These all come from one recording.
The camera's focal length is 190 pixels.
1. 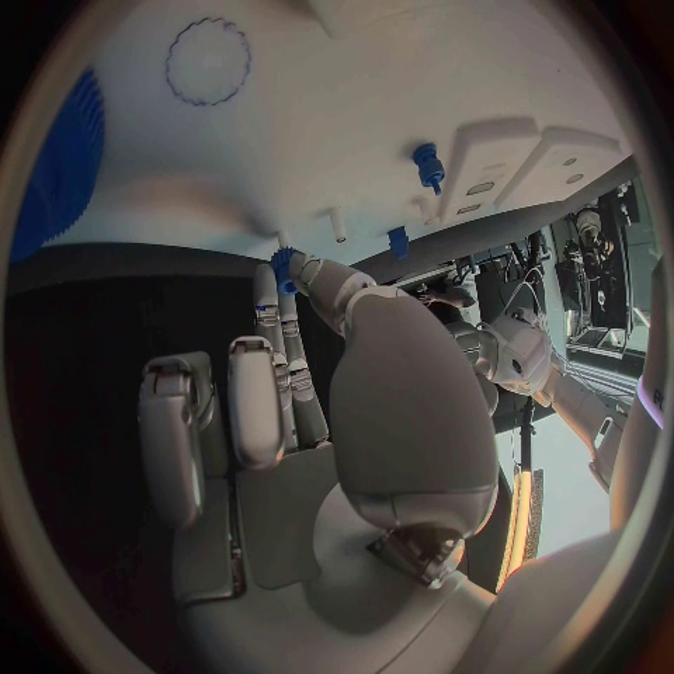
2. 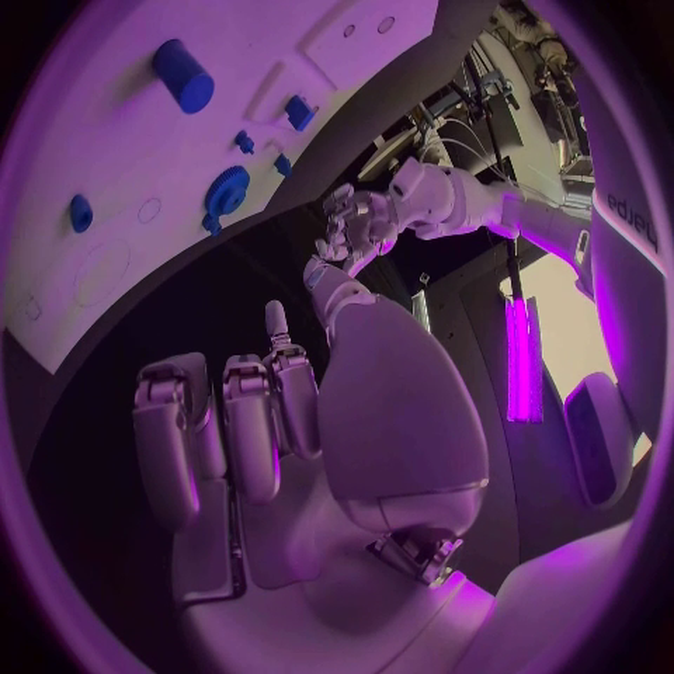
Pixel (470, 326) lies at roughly 178 centimeters from the camera.
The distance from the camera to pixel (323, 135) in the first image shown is 6 centimeters.
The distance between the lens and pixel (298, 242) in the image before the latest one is 16 centimeters.
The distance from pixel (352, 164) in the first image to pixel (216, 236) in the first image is 9 centimeters.
